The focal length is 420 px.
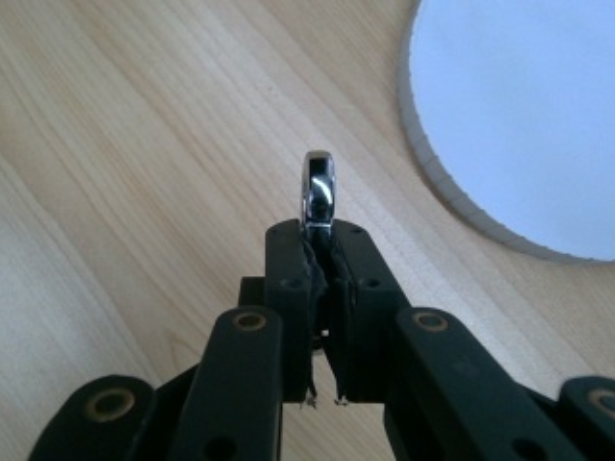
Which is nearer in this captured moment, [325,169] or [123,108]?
[325,169]

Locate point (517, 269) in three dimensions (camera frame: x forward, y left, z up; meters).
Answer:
(0.195, -0.095, -0.018)

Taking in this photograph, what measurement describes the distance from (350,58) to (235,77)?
0.184 feet

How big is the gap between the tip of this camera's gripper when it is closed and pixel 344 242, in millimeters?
18

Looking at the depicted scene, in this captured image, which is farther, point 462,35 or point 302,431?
point 462,35

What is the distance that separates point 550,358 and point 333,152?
13.3 cm

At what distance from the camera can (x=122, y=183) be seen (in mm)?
183

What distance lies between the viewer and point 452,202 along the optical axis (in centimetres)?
19.4

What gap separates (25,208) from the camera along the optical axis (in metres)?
0.177

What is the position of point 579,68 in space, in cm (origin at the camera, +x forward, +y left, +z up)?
(20.1, -12.5, 7.5)

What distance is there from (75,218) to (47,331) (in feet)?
0.165

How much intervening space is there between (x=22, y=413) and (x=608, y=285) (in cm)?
26.3

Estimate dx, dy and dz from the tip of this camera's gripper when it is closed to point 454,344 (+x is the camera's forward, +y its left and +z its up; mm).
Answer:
(-46, -22, -12)

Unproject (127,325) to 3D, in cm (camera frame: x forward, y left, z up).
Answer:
(17.5, 7.8, -4.1)

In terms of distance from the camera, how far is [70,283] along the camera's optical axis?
0.175 m

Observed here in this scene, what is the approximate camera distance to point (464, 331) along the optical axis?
71mm

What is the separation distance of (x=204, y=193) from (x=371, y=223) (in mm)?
77

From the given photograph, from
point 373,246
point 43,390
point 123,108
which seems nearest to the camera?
point 373,246

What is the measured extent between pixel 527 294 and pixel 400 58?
123mm

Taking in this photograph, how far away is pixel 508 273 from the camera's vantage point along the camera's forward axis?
0.639 ft

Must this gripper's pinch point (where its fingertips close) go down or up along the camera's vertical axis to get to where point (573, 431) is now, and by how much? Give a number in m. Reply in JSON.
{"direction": "down", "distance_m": 0.020}

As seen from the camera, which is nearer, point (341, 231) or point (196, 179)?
point (341, 231)

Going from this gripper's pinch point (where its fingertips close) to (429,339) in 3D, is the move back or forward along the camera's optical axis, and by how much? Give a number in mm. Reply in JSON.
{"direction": "back", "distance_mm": 44}

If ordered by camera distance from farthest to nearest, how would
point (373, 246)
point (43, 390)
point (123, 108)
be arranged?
point (123, 108) → point (43, 390) → point (373, 246)

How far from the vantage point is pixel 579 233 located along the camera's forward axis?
18.6 cm

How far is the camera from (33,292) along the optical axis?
173 mm

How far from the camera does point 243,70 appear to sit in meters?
0.196
